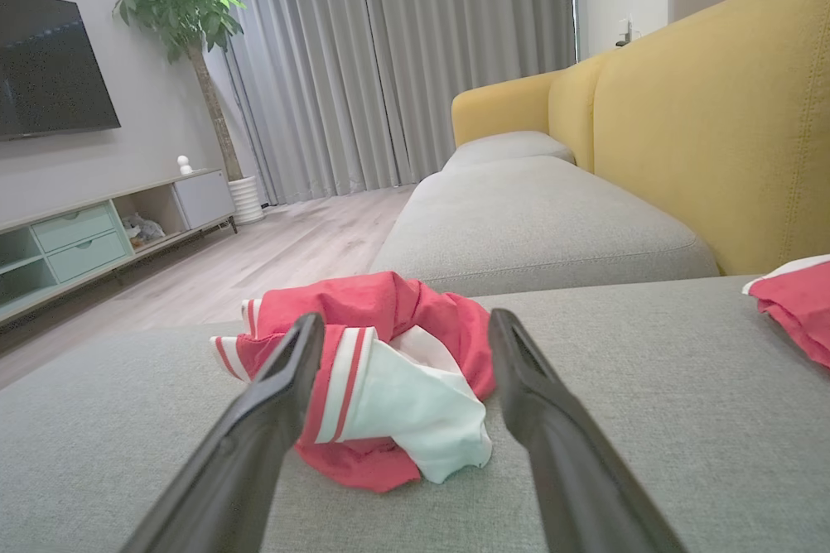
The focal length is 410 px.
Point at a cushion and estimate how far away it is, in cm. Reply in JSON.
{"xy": [512, 226], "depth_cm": 73.3}
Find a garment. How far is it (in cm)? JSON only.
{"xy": [394, 425], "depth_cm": 21.5}
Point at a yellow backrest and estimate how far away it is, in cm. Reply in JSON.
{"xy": [755, 120], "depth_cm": 52.0}
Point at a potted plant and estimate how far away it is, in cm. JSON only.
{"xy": [180, 4], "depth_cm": 268.1}
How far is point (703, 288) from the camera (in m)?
0.40
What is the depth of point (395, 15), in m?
3.26
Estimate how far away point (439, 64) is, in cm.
333.1
